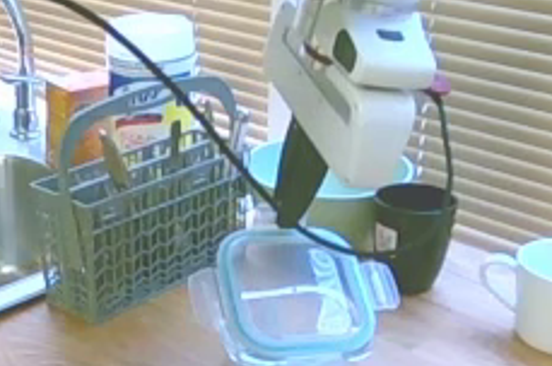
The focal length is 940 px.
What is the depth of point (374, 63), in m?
0.647
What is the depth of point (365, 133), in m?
0.667
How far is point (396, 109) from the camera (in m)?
0.668
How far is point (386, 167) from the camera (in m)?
0.690
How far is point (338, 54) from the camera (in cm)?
66.8
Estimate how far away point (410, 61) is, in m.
0.659
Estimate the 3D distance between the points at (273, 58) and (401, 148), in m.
0.186
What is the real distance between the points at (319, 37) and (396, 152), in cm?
10.1
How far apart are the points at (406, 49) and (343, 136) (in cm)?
7.5
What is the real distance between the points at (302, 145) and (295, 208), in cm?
5.9
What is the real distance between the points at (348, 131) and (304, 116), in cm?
7.7
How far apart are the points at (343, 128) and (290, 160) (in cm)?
11.0
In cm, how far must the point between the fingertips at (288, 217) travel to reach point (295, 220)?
1.0
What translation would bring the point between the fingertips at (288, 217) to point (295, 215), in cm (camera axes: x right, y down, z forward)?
0.5, -0.1, -1.2
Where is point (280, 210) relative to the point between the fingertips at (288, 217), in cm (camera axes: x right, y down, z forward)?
-0.7, -0.5, -1.0
